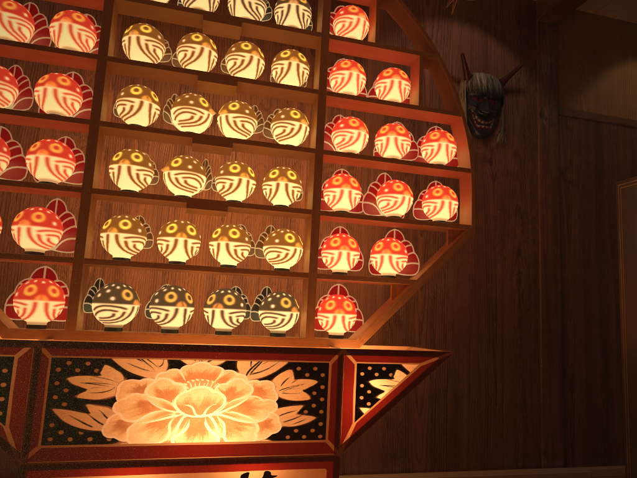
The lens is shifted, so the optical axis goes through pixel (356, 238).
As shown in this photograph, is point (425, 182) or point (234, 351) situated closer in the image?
point (234, 351)

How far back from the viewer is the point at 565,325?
2.86m

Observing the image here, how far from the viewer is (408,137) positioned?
6.74ft

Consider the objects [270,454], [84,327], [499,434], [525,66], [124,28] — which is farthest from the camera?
[525,66]

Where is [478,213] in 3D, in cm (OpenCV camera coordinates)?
(62, -13, 281)

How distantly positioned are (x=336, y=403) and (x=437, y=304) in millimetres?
1078

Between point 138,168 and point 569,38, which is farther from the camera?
point 569,38

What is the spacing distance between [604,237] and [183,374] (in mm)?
2369

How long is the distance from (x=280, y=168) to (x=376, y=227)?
83 centimetres

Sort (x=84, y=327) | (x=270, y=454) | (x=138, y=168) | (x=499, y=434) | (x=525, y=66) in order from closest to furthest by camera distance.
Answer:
(x=270, y=454) → (x=138, y=168) → (x=84, y=327) → (x=499, y=434) → (x=525, y=66)

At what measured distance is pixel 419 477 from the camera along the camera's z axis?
8.00 ft

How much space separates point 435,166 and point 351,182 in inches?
13.5

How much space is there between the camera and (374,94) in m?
2.19

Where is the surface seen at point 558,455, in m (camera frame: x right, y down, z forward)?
(1.00, 1.08, 2.73)

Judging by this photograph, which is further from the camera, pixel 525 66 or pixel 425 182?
pixel 525 66

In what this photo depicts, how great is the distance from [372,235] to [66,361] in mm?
1454

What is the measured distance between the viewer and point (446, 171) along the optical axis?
2.10 metres

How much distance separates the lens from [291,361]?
1.69 meters

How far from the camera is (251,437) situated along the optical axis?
5.35ft

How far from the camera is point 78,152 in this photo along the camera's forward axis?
182cm

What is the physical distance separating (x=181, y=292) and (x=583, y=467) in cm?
218

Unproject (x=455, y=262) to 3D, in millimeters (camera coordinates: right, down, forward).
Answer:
(490, 119, 2731)

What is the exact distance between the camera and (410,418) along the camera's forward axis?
8.39ft
